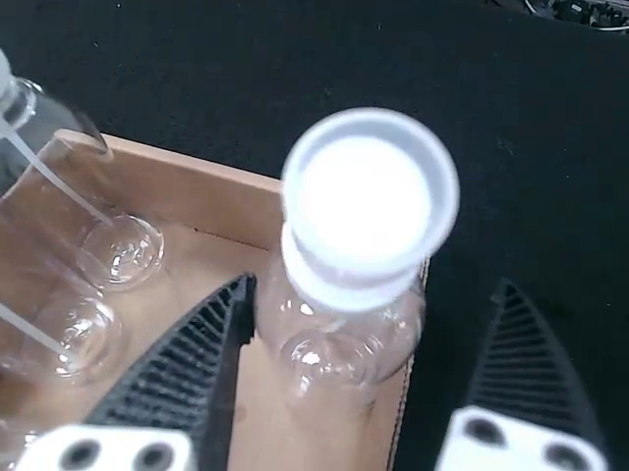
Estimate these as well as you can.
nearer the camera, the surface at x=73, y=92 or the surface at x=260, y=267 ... the surface at x=260, y=267
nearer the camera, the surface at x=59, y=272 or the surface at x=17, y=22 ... the surface at x=59, y=272
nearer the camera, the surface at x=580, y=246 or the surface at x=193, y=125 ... the surface at x=580, y=246
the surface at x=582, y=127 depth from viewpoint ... 23.5 cm
